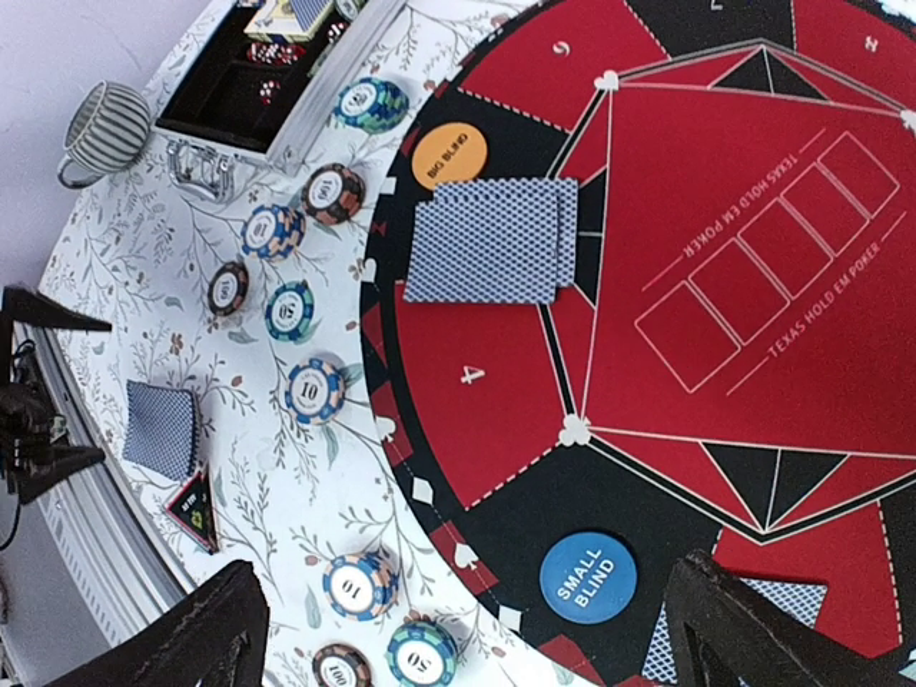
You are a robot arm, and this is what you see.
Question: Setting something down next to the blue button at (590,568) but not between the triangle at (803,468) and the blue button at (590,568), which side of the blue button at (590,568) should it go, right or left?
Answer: left

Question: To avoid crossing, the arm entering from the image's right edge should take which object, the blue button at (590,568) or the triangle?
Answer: the triangle

